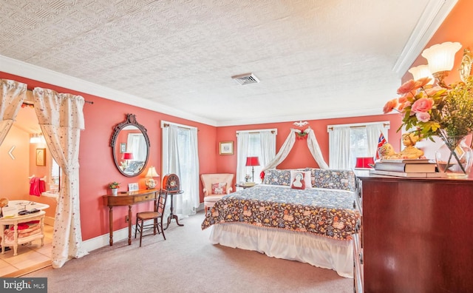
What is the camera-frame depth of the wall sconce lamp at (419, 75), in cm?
135.8
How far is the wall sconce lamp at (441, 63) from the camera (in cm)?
115.4
